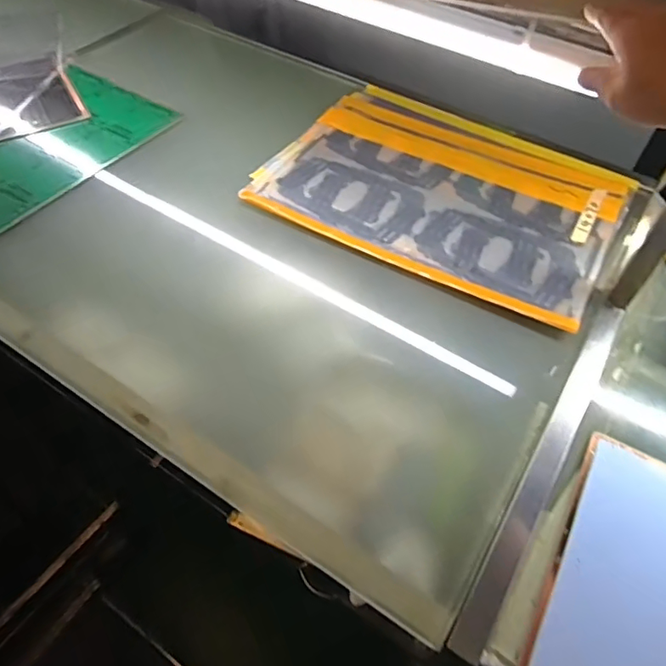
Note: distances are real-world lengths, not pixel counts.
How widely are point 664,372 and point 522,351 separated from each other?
0.290 m

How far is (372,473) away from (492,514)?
0.437 feet

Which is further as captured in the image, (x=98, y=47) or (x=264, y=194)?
(x=98, y=47)

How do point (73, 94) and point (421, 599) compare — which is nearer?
point (421, 599)

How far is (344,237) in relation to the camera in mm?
756

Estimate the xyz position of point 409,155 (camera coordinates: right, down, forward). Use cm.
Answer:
(12.6, -29.4, 88.6)

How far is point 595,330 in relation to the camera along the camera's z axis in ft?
2.276

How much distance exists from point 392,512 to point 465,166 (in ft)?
1.928

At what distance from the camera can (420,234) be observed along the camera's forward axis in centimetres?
77.8

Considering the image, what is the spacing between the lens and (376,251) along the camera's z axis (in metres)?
0.740

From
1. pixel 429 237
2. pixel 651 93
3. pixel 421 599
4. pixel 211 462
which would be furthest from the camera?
pixel 429 237

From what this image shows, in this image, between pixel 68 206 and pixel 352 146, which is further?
pixel 352 146

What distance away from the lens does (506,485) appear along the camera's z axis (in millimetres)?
564

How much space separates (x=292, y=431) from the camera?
63.2cm

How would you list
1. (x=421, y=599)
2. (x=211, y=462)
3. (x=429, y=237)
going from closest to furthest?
(x=421, y=599) < (x=211, y=462) < (x=429, y=237)

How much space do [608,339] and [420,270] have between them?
25.6 centimetres

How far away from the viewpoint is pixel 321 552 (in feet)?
1.702

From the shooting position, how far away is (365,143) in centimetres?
90.3

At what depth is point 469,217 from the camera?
80.4 cm

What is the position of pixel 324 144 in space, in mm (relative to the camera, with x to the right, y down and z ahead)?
(-15, -316, 895)

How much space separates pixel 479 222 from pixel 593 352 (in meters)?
0.251

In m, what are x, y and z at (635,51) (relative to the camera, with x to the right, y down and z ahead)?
(0.219, -0.204, 0.386)

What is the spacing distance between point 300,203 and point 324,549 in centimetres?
49.7
